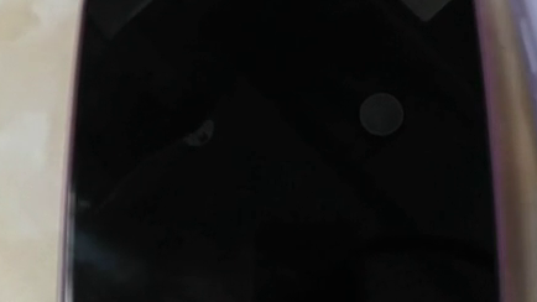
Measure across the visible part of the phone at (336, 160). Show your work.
True size: about 7.0 cm
Edges: (71, 165), (489, 158)
Size in the image = sqrt((489 - 71)^2 + (165 - 158)^2) = 418 px
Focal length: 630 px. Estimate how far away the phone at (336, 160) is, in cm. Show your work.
Distance = focal length * true size / size in the image = 630 * 7.0 / 418 = 10.6 cm
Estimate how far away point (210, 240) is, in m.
0.10
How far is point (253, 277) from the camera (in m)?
0.10
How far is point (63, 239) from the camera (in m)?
0.10
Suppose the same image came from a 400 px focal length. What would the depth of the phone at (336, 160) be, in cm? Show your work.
Distance = focal length * true size / size in the image = 400 * 7.0 / 418 = 6.7 cm
